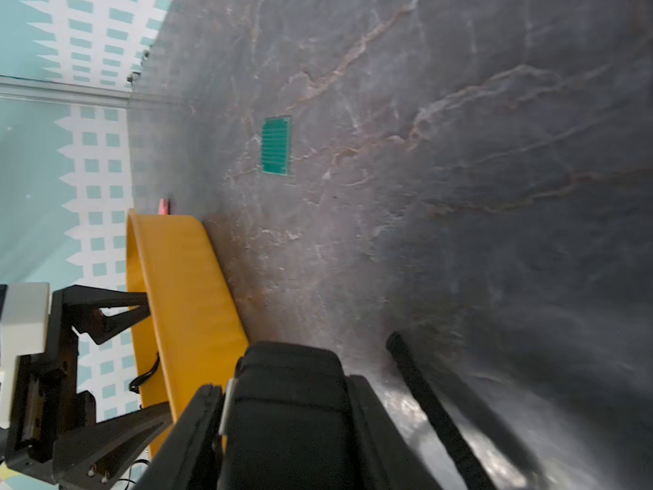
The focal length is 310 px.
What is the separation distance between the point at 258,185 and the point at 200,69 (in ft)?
0.489

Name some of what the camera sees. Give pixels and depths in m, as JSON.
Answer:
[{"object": "black tape", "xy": [288, 418], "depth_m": 0.074}]

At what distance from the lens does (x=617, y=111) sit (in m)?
0.078

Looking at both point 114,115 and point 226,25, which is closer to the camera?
point 226,25

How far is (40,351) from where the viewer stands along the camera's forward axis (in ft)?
0.547

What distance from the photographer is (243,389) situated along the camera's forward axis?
7.6cm

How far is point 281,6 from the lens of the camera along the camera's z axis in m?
0.165

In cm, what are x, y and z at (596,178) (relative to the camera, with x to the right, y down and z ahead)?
(6.1, -1.5, 8.2)

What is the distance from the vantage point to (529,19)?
0.284 feet

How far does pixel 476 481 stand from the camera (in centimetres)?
10.9

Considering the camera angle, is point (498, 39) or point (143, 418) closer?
point (498, 39)

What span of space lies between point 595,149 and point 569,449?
70 millimetres

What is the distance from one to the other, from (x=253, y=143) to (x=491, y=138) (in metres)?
0.149

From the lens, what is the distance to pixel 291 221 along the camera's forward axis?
178mm

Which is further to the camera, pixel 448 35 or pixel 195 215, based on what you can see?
pixel 195 215

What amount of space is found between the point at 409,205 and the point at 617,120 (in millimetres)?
55

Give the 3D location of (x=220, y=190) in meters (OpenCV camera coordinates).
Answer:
(-0.093, -0.045, 0.258)

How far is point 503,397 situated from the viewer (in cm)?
10.3
